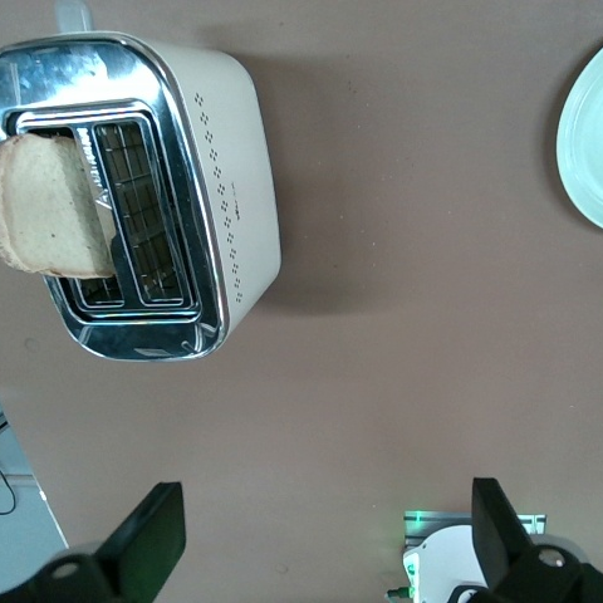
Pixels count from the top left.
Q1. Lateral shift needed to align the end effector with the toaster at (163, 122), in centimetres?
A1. left by 12.7 cm

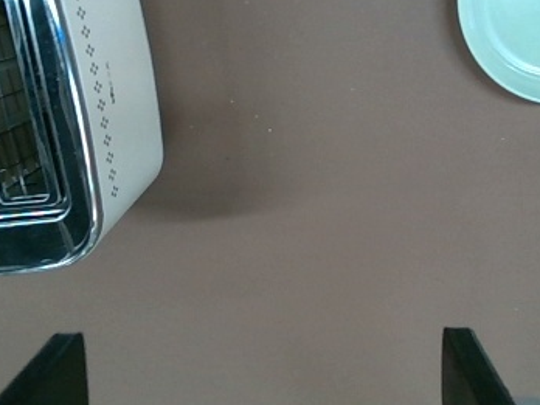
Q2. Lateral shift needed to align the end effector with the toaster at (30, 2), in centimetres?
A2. left by 16.6 cm

